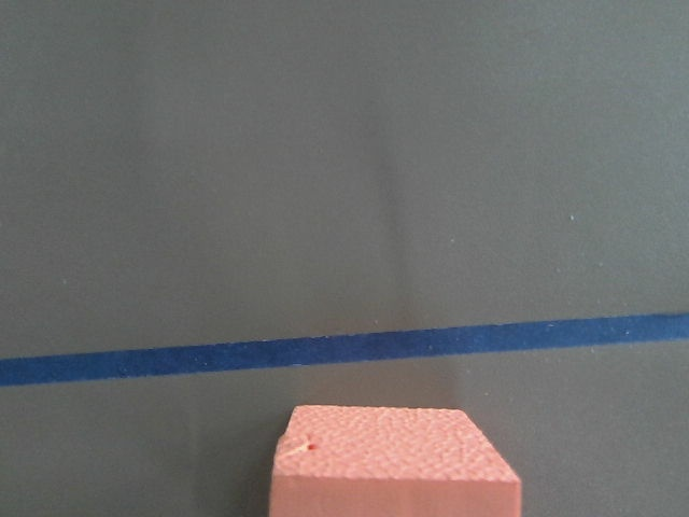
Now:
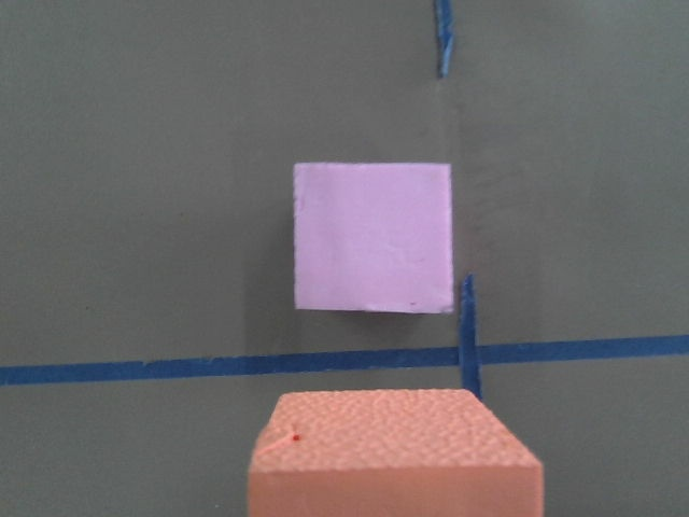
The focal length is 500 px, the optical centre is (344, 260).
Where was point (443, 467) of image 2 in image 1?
moved
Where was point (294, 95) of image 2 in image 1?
out of view
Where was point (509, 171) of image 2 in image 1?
out of view
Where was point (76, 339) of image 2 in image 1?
out of view
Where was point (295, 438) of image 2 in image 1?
moved
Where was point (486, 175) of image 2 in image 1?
out of view
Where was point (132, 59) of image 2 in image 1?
out of view
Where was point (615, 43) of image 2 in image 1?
out of view
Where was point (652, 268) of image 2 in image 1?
[146, 225]
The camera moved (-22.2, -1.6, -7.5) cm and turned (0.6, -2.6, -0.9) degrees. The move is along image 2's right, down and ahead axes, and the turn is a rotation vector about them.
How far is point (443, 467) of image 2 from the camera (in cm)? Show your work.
In image 1: it moved, so can't triangulate
Depth by eye ~ 9.8 cm
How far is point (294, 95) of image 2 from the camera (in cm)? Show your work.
In image 1: out of view, so can't triangulate
Depth by eye ~ 27.1 cm
